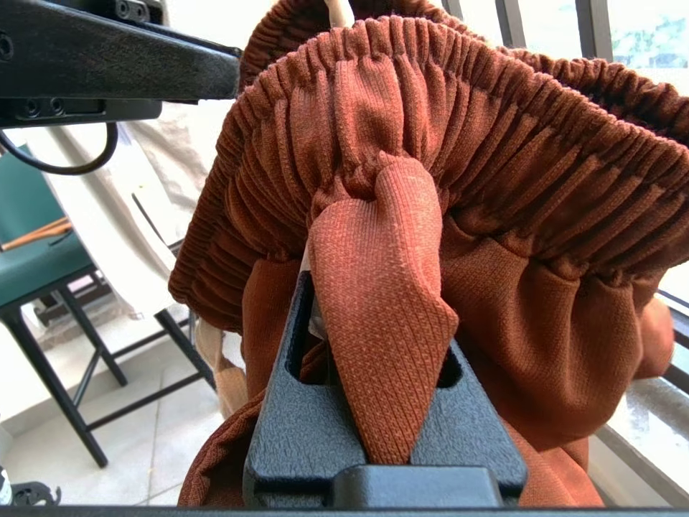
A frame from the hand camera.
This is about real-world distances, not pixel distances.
> Measure the spot at pixel (586, 403) to the spot at pixel (245, 211), straight line.
Around 10.7 cm
> depth check: the spot at pixel (516, 352) beyond the spot at pixel (362, 102)?
Yes
> Tell me the distance from the viewpoint to the spot at pixel (245, 211).
Around 12.0 cm
